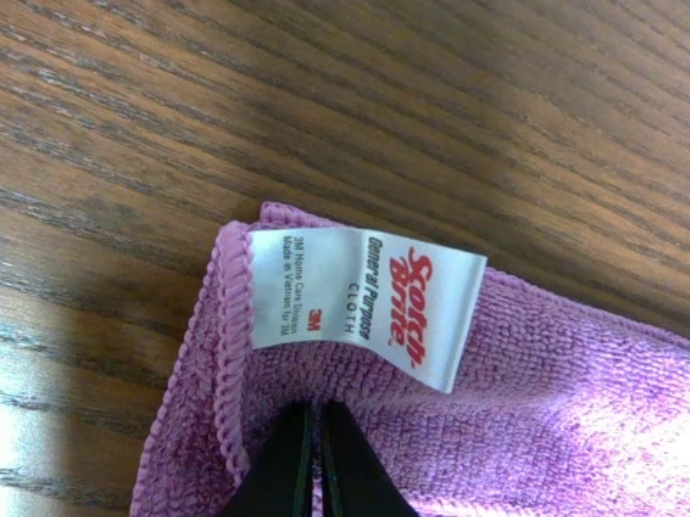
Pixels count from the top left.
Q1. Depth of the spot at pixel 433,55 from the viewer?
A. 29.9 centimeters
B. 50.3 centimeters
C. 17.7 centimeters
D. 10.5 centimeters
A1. D

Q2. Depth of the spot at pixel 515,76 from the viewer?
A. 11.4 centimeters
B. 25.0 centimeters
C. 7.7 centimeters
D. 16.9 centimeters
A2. A

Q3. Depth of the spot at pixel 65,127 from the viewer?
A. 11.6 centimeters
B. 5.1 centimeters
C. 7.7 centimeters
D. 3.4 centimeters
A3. C

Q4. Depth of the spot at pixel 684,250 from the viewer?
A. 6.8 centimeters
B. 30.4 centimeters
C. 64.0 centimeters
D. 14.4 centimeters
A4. D

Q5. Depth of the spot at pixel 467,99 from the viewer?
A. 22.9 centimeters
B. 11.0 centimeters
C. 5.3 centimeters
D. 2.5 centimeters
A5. B

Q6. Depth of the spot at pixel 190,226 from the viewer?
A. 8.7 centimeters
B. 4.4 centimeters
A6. A

